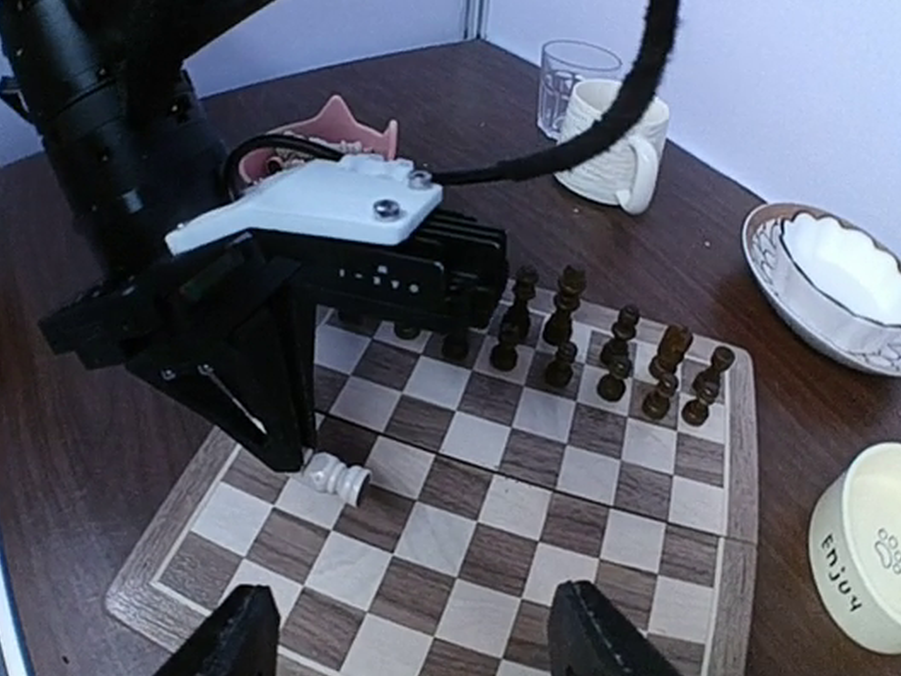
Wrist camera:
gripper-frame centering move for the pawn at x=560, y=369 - Right 84 mm; down 70 mm
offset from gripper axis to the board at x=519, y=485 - Right 54 mm; down 102 mm
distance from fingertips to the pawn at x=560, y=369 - 235 mm
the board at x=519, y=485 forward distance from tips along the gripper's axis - 151 mm
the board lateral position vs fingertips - Right 54 mm
